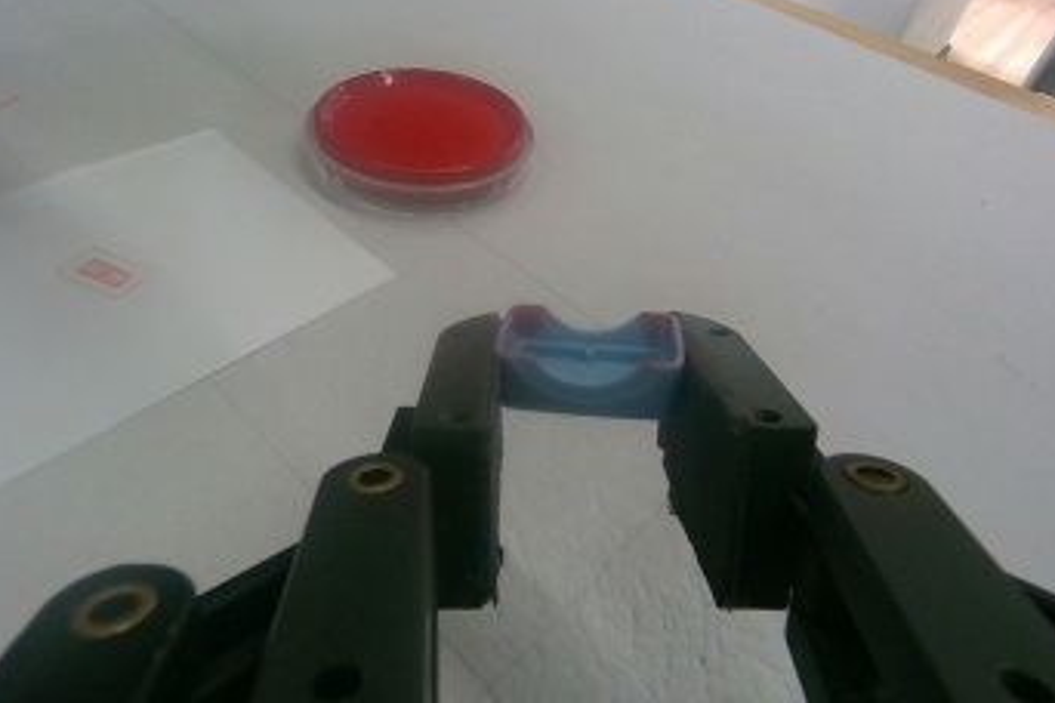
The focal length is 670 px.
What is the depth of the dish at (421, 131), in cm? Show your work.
Actual span ≈ 7.5 cm
Opposite edges: (310, 135), (532, 135)
Span in pixels = 532 - 310 = 222 px
Depth = focal length * actual span / span in pixels = 670 * 7.5 / 222 = 22.6 cm
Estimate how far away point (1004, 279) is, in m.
0.235
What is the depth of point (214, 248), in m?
0.199
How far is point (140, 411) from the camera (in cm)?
15.7
